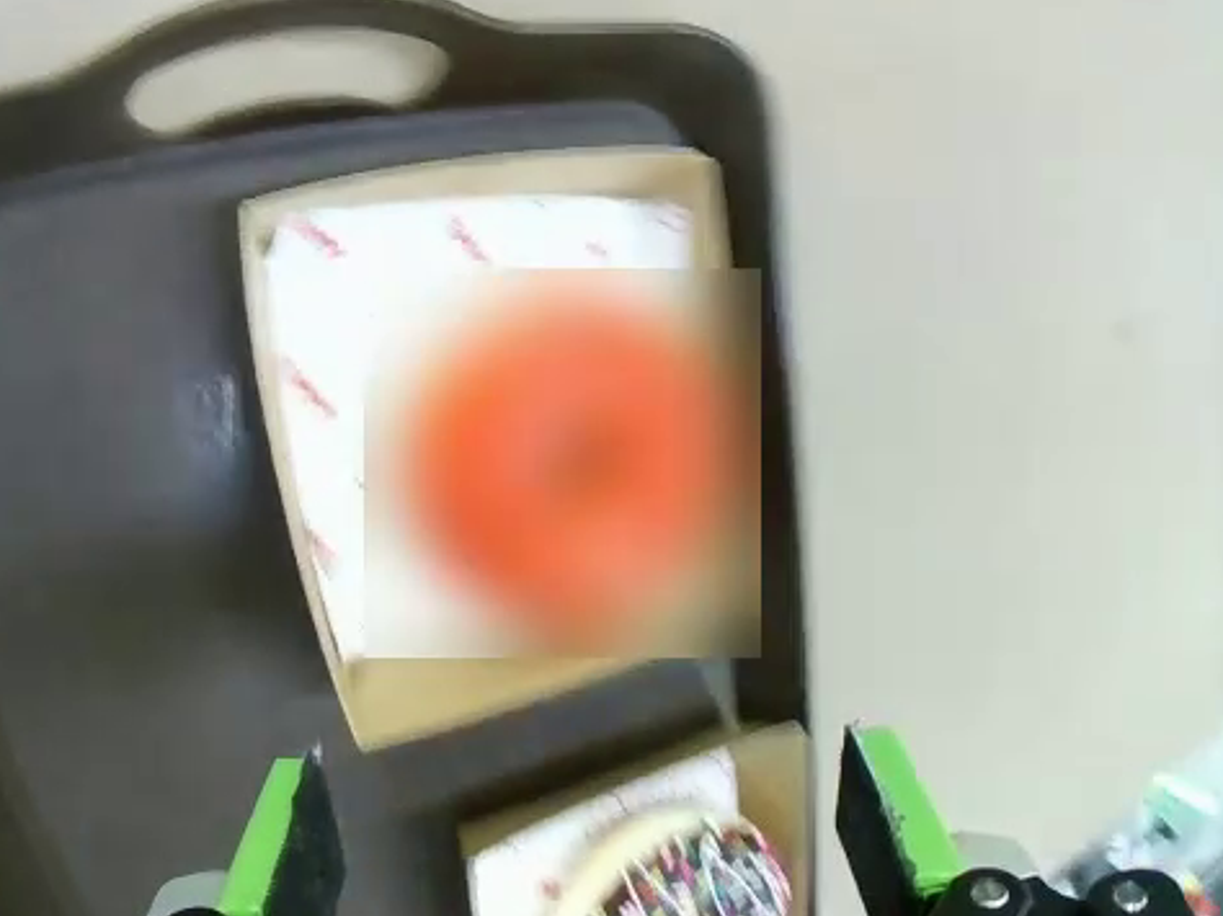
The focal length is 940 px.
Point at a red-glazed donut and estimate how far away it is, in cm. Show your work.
Pixel: (571, 432)
Endpoints: (475, 584), (670, 324)
Span in the image = sqrt((670 - 475)^2 + (584 - 324)^2) = 325 px
Physical span: about 9.1 cm
Depth = focal length * physical span / span in the image = 940 * 9.1 / 325 = 26.3 cm
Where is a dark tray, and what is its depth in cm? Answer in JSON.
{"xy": [50, 509], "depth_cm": 22.1}
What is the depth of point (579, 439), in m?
0.26
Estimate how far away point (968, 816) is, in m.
0.46
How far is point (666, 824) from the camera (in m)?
0.31
